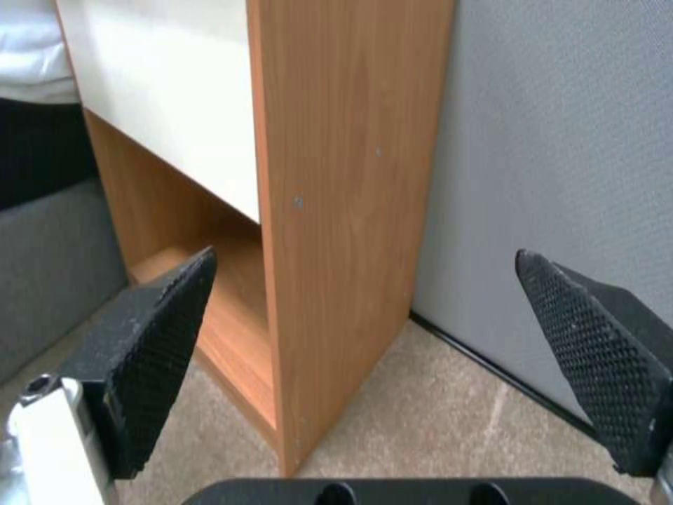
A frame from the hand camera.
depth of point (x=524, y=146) Approximately 418 mm.
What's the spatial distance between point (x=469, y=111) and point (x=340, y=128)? The distance is about 225 mm.
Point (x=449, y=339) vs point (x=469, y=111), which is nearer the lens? Point (x=469, y=111) is closest.
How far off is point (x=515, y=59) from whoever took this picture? Approximately 394 mm.
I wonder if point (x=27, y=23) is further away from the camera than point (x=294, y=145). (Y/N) Y
